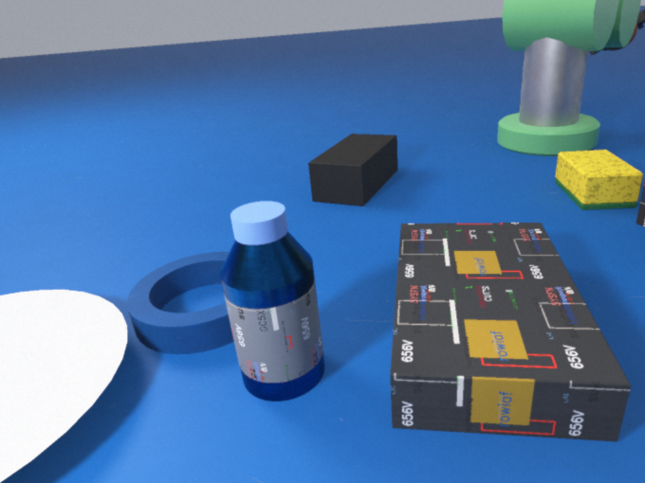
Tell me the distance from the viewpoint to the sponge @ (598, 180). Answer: 465 millimeters
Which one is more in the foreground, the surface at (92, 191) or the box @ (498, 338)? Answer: the box @ (498, 338)
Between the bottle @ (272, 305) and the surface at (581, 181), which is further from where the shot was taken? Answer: the surface at (581, 181)
